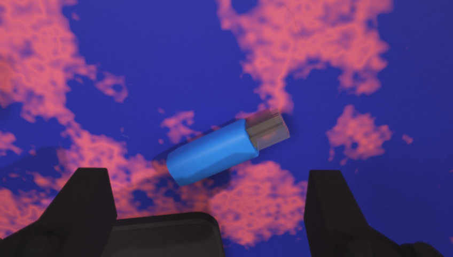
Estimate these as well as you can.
1. How much more forward travel do the fingers need to be level with the plug? Measure in centimetres. Digits only.
3.2
2. What's the approach-axis offset to the spot at (193,180) from the fingertips? Measure in centimetres. Digits only.
3.2
3. Current distance from fingertips to the spot at (97,91)? Measure in centimetres. Digits only.
7.0
